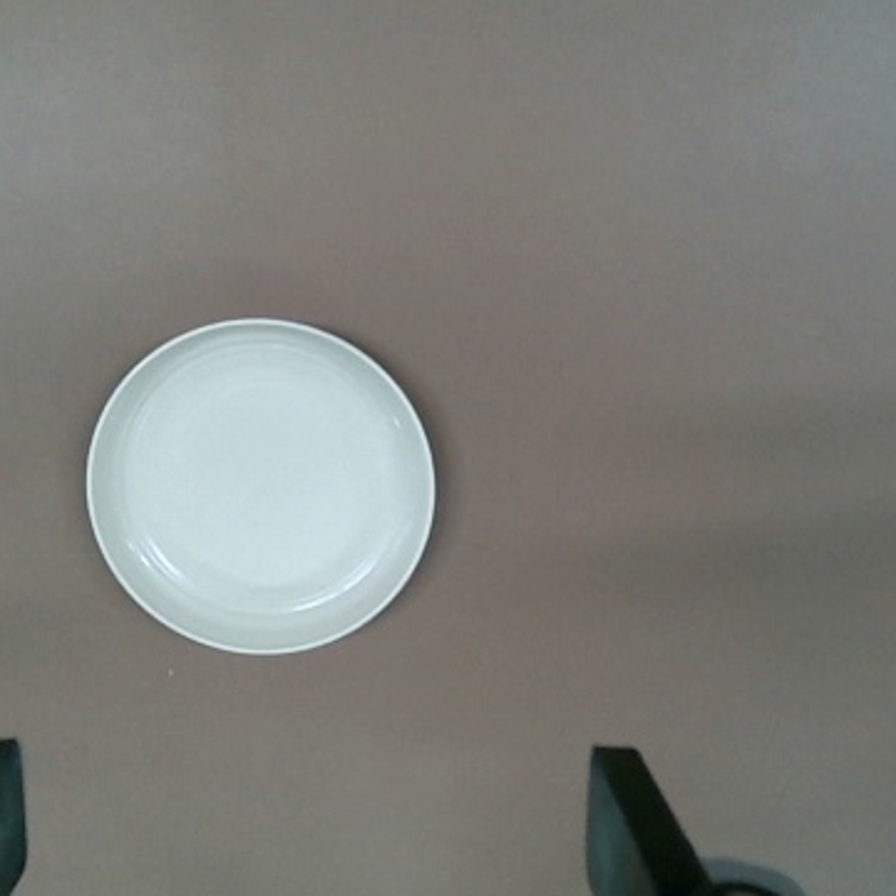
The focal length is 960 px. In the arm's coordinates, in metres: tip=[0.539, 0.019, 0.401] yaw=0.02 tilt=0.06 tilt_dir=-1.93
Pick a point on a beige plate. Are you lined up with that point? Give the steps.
Beige plate: at (264, 485)
Spot straight below the gripper: (368, 404)
Gap right in the image ~ -0.062 m
Gap up in the image ~ -0.049 m
Image right, in the arm's axes = (cos(yaw), sin(yaw)) = (cos(0.02), sin(0.02)) = (1.000, 0.020)
Image up, in the arm's axes = (-sin(yaw), cos(yaw)) = (-0.020, 1.000)
Move = gap right * image right + gap up * image up = -0.062 * (1.000, 0.020) + (-0.049) * (-0.020, 1.000) = (-0.061, -0.050) m
Target = tip + move = (0.539, 0.019) + (-0.061, -0.050) = (0.478, -0.031) m
Length of the move = sqrt((-0.061)**2 + (-0.050)**2) = 0.079 m
Lined up (within 0.02 m)? 0.079 >= 0.02, so no
